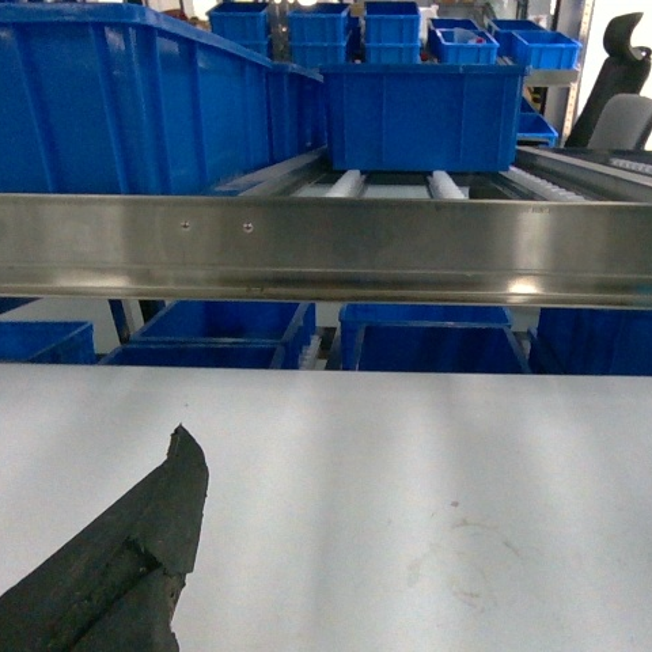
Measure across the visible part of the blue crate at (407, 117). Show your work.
Real size ≈ 31.0 cm
Edge pixels: (328, 117), (516, 119)
Size in the image = √((516 − 328)² + (119 − 117)²) = 188 px
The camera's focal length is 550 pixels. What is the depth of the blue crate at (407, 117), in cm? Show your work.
Distance = focal length × real size / size in the image = 550 × 31.0 / 188 = 90.7 cm
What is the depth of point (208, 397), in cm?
54.2
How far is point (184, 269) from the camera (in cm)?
51.6
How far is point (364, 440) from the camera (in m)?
0.488
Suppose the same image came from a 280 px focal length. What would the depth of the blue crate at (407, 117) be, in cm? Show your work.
Distance = focal length × real size / size in the image = 280 × 31.0 / 188 = 46.2 cm
